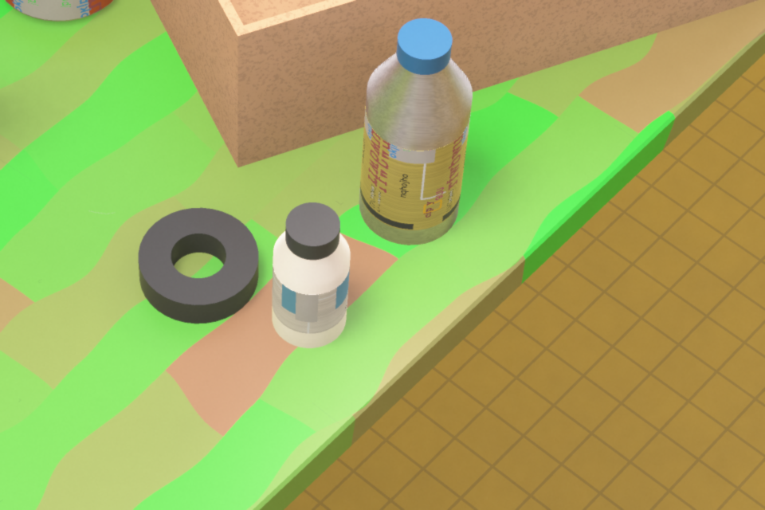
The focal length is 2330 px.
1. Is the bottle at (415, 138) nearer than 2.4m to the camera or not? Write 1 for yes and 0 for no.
1
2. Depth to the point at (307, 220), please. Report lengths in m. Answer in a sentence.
The camera sees the point at (307, 220) at a depth of 1.28m.
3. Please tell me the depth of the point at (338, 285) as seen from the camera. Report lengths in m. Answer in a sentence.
From where the picture was taken, the point at (338, 285) is about 1.29m away.
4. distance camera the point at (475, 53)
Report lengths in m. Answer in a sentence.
Relative to the camera, the point at (475, 53) sits at a depth of 1.42m.
